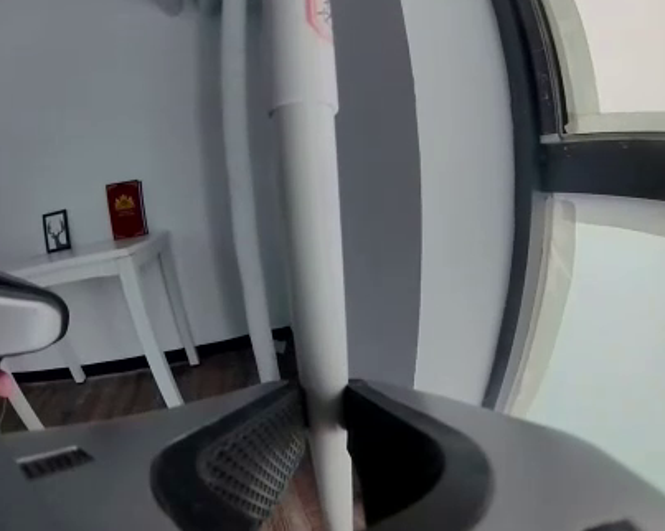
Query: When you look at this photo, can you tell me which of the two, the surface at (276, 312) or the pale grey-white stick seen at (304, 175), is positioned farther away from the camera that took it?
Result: the surface at (276, 312)
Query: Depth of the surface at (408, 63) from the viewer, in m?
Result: 0.266 m
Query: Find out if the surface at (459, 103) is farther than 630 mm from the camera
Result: nope
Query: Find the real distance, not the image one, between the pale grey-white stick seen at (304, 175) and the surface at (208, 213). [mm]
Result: 1288 mm
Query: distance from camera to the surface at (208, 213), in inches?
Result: 46.7 in
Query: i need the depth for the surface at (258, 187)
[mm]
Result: 1187 mm
